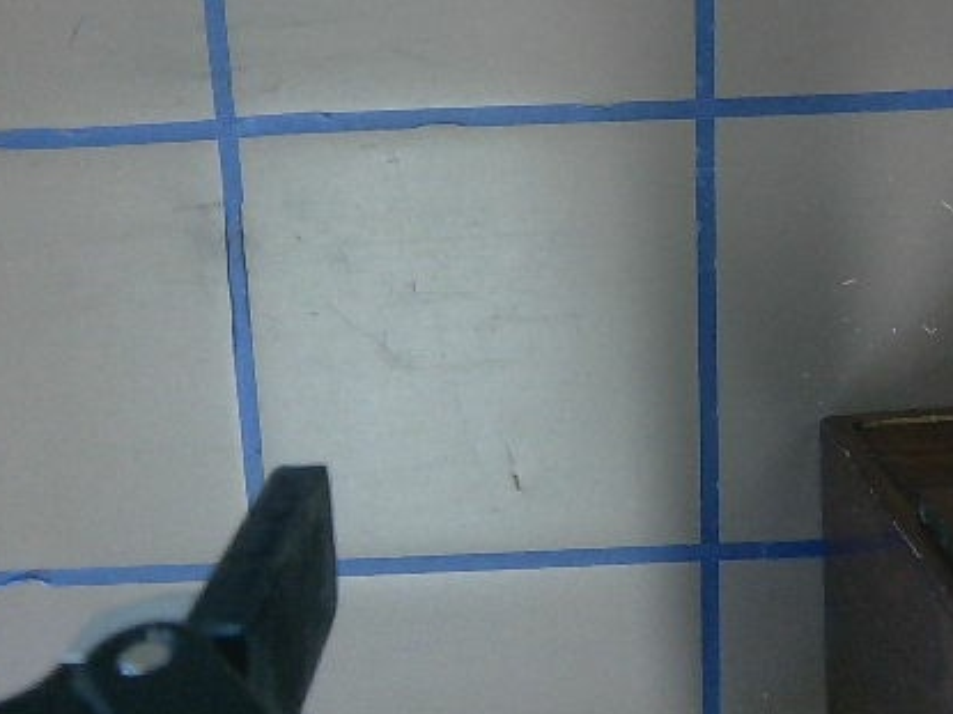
Q1. Measure how far the brown drawer box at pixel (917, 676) sits above or below the gripper's centerline in the wrist view. Measure in mm. Answer in JSON. Use signs: + is down.
A1. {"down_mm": 193}

Q2. Would moving the gripper 100 millimeters in its pointing direction leave it still before the brown drawer box? Answer in JSON.
A2. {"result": true}

Q3. How far is the brown drawer box laterally from where the fingertips are? Measure in mm. Answer in JSON. Positive means right.
A3. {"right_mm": 117}

